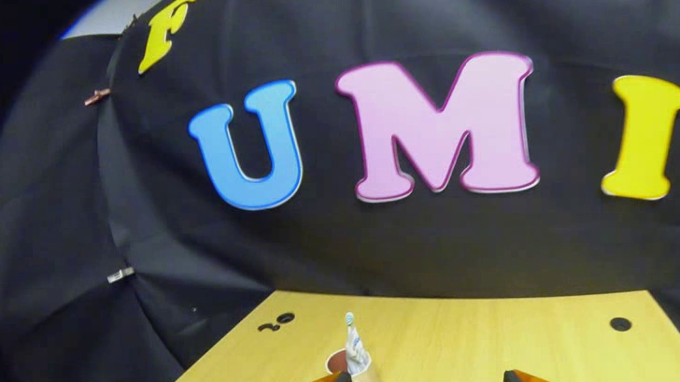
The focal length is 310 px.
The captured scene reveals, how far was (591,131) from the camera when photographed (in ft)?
1.270

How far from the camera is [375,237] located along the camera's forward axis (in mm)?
632

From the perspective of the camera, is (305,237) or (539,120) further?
(305,237)

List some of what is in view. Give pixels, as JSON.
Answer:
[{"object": "toothbrush", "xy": [349, 325]}]

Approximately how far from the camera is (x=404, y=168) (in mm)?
540

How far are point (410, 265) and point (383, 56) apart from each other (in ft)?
1.625

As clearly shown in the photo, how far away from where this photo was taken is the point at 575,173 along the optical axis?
1.396ft

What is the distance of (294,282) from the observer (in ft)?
2.717

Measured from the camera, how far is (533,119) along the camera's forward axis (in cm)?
42.7

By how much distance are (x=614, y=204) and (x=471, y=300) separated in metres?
0.420

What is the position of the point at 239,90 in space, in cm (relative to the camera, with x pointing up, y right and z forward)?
(25.0, -22.8, 59.5)

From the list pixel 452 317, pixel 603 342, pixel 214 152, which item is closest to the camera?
pixel 603 342

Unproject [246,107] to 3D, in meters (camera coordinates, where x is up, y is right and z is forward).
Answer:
(0.204, -0.208, 0.602)

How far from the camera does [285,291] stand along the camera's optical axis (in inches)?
35.31

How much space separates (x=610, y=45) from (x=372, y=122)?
1.569 feet

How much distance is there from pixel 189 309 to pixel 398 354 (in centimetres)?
74.1

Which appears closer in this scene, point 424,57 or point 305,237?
point 424,57

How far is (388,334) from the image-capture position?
1.875ft
